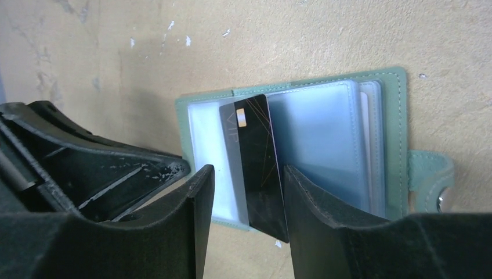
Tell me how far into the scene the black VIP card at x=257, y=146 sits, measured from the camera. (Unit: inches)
Around 6.0 in
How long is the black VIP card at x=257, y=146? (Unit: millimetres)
Around 85 mm
